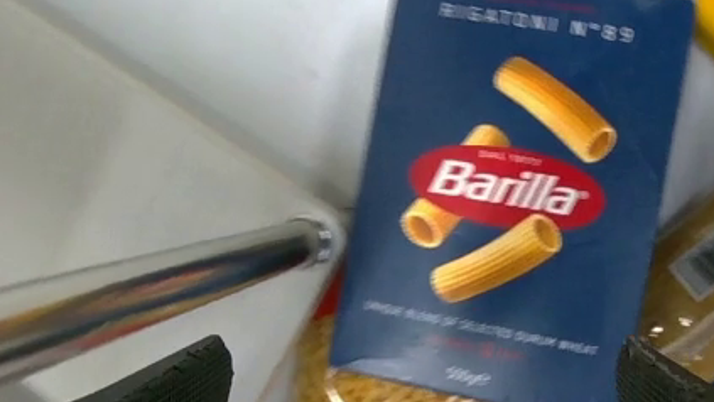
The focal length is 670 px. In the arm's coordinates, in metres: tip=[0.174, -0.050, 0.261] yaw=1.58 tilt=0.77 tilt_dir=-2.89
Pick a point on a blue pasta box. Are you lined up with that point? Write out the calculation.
Blue pasta box: pixel (503, 232)
Spot straight below the gripper: (513, 262)
Gap right in the picture ≈ -0.005 m
Gap up in the picture ≈ 0.014 m
Picture right, in the arm's axes = (cos(yaw), sin(yaw)) = (cos(1.58), sin(1.58)) = (-0.009, 1.000)
Picture up, in the arm's axes = (-sin(yaw), cos(yaw)) = (-1.000, -0.009)
Move = gap right × picture right + gap up × picture up = -0.005 × (-0.009, 1.000) + 0.014 × (-1.000, -0.009) = (-0.014, -0.005) m
Goal = tip + move = (0.174, -0.050) + (-0.014, -0.005) = (0.160, -0.055) m
Distance to move = √((-0.014)² + (-0.005)²) = 0.015 m
Lined up (within 0.02 m)? 0.015 < 0.02, so yes
